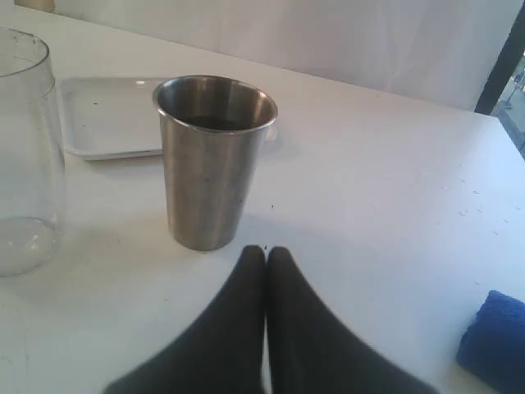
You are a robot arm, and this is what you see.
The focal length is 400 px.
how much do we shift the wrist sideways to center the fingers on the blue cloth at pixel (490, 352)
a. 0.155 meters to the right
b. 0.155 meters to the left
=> a
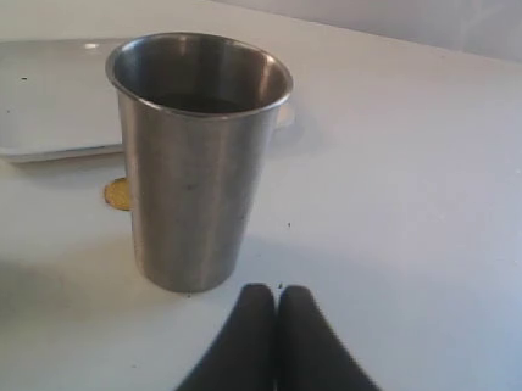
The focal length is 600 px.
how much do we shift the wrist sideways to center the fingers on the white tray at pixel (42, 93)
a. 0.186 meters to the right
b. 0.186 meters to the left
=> b
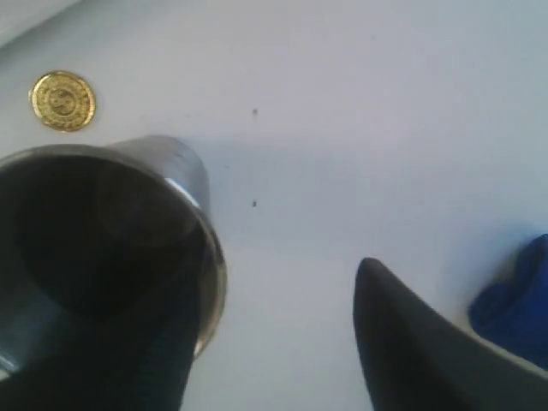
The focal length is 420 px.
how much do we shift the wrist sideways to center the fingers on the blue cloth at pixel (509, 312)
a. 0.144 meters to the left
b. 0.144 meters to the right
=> b
